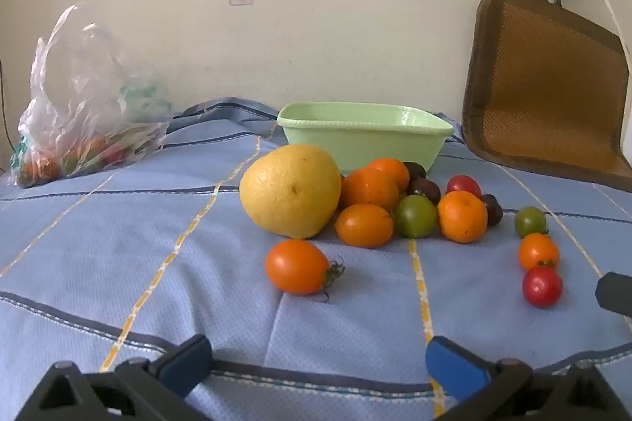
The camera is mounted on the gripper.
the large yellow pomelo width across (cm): 6.0
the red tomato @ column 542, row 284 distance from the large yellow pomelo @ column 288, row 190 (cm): 15.4
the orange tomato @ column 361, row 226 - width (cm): 3.6
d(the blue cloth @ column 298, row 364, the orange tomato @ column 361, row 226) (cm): 9.5
